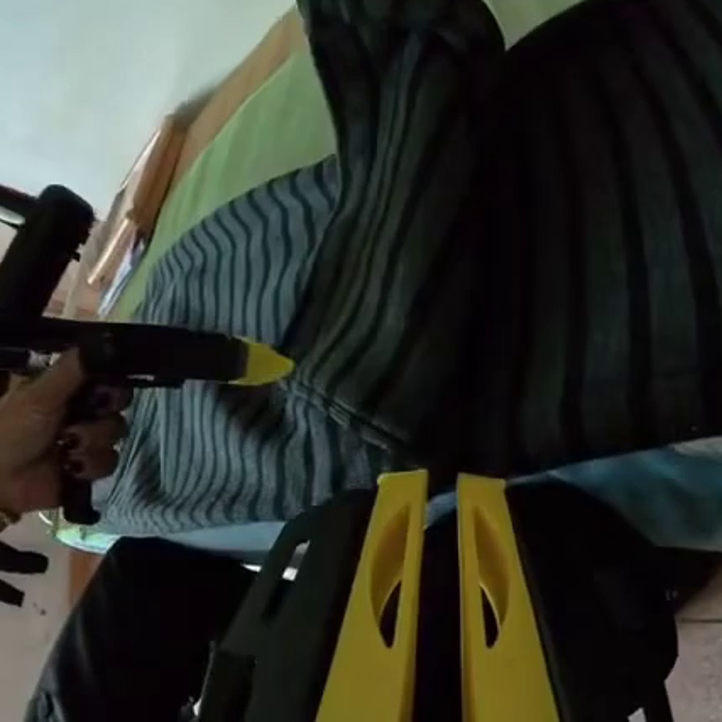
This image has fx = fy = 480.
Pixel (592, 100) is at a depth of 8 inches.
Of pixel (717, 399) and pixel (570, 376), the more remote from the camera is pixel (570, 376).
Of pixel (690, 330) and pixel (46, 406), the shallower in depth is pixel (690, 330).
